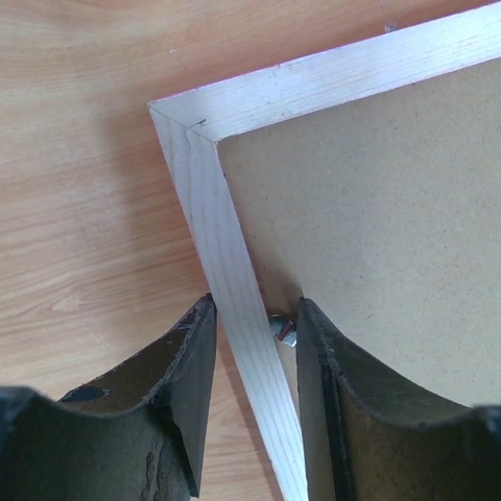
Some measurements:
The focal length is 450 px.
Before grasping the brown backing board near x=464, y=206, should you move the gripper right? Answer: yes
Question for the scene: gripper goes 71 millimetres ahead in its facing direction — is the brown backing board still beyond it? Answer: no
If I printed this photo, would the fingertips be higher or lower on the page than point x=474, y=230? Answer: lower
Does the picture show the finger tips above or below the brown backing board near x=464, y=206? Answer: below
